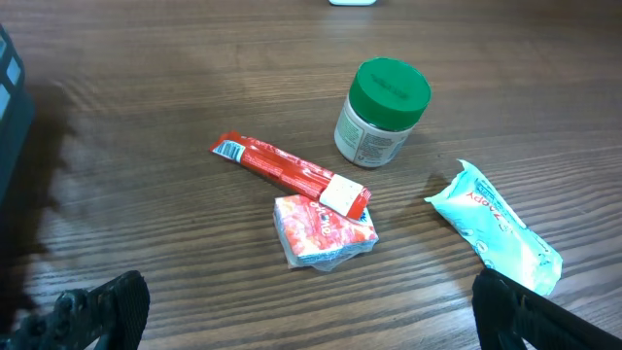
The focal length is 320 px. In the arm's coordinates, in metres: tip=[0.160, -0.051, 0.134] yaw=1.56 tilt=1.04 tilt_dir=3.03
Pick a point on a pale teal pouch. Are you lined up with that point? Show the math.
Pale teal pouch: at (496, 228)
Where the gripper would land if it went straight down: (274, 339)
Error right in the image ≈ 0.181 m
Error up in the image ≈ 0.085 m
Image right, in the arm's axes = (cos(yaw), sin(yaw)) = (cos(1.56), sin(1.56)) = (0.011, 1.000)
Image up, in the arm's axes = (-sin(yaw), cos(yaw)) = (-1.000, 0.011)
Move = error right × image right + error up × image up = 0.181 × (0.011, 1.000) + 0.085 × (-1.000, 0.011) = (-0.083, 0.182) m
Goal = tip + move = (0.160, -0.051) + (-0.083, 0.182) = (0.077, 0.131) m
Distance to move = √((-0.083)² + 0.182²) = 0.200 m
Lined up (within 0.02 m)? 0.200 ≥ 0.02, so no
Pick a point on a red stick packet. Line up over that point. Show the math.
Red stick packet: at (293, 173)
Where the gripper would land if it went straight down: (274, 339)
Error right in the image ≈ 0.005 m
Error up in the image ≈ 0.121 m
Image right, in the arm's axes = (cos(yaw), sin(yaw)) = (cos(1.56), sin(1.56)) = (0.011, 1.000)
Image up, in the arm's axes = (-sin(yaw), cos(yaw)) = (-1.000, 0.011)
Move = error right × image right + error up × image up = 0.005 × (0.011, 1.000) + 0.121 × (-1.000, 0.011) = (-0.121, 0.006) m
Goal = tip + move = (0.160, -0.051) + (-0.121, 0.006) = (0.039, -0.045) m
Distance to move = √((-0.121)² + 0.006²) = 0.121 m
Lined up to begin with (within 0.02 m)? 0.121 ≥ 0.02, so no
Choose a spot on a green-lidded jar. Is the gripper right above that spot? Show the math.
Green-lidded jar: at (381, 112)
Where the gripper would land if it went straight down: (274, 339)
Error right in the image ≈ 0.068 m
Error up in the image ≈ 0.156 m
Image right, in the arm's axes = (cos(yaw), sin(yaw)) = (cos(1.56), sin(1.56)) = (0.011, 1.000)
Image up, in the arm's axes = (-sin(yaw), cos(yaw)) = (-1.000, 0.011)
Move = error right × image right + error up × image up = 0.068 × (0.011, 1.000) + 0.156 × (-1.000, 0.011) = (-0.155, 0.070) m
Goal = tip + move = (0.160, -0.051) + (-0.155, 0.070) = (0.005, 0.019) m
Distance to move = √((-0.155)² + 0.070²) = 0.170 m
Lined up (within 0.02 m)? 0.170 ≥ 0.02, so no
